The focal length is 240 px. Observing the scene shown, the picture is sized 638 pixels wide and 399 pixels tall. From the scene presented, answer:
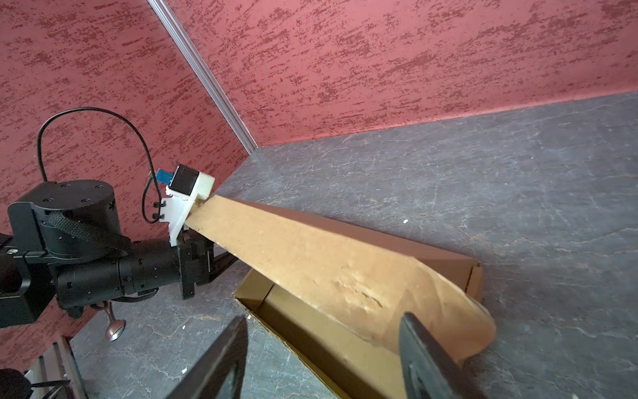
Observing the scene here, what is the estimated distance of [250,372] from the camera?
333 millimetres

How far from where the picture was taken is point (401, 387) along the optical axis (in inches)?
9.01

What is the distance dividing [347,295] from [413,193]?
331 mm

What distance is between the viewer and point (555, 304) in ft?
0.792

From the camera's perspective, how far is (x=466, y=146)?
0.445 m

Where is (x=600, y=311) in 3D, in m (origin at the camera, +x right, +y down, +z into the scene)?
(0.255, 0.095, 0.224)

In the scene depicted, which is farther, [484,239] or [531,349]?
[484,239]

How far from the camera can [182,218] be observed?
0.301m

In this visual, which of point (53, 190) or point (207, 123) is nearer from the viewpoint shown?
point (53, 190)

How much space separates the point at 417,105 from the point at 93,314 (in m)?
0.953

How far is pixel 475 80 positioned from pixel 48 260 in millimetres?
683

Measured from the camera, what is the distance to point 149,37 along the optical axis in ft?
2.345

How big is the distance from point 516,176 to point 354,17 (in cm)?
41.7

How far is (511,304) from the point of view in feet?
0.845

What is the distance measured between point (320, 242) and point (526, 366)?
8.67 inches

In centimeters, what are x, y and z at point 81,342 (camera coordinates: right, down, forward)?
(-51.8, 29.2, 54.9)

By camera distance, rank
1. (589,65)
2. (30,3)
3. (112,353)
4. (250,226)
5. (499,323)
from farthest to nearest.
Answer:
1. (30,3)
2. (112,353)
3. (589,65)
4. (499,323)
5. (250,226)

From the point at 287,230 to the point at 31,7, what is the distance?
0.835 metres

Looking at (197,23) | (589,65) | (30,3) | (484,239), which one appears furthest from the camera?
(197,23)

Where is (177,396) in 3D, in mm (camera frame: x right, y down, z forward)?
(-35, 46, 63)

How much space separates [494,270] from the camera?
0.285m

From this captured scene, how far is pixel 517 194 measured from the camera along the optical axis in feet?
1.107

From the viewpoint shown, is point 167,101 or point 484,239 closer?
point 484,239
